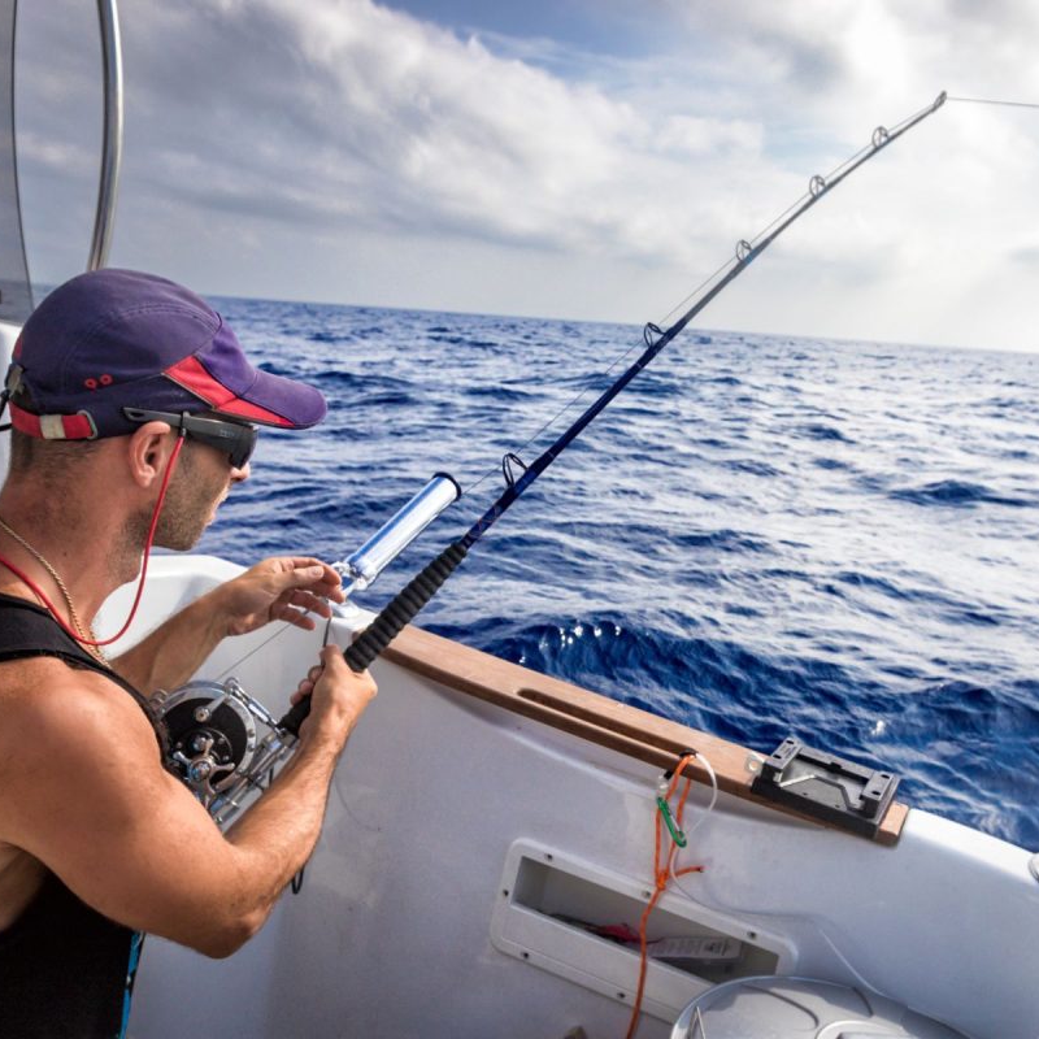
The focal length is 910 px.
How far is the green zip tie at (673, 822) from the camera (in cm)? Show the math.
Edge pixels: (657, 793), (683, 847)
True size ≈ 9.8 cm
Size in the image = √((683 - 657)² + (847 - 793)²) = 60 px
Distance = focal length × true size / size in the image = 910 × 9.8 / 60 = 148.6 cm
